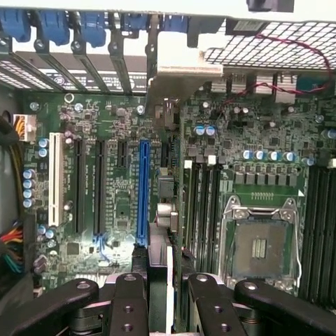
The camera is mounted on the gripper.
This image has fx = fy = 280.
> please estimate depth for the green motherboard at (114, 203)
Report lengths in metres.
approximately 0.262 m
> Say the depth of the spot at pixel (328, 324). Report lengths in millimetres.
approximately 82 mm
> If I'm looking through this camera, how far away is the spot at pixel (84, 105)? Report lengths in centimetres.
approximately 25.4 cm
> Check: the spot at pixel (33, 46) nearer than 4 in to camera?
no
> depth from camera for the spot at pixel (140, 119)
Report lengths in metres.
approximately 0.259 m
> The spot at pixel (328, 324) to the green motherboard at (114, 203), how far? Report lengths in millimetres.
approximately 205 mm
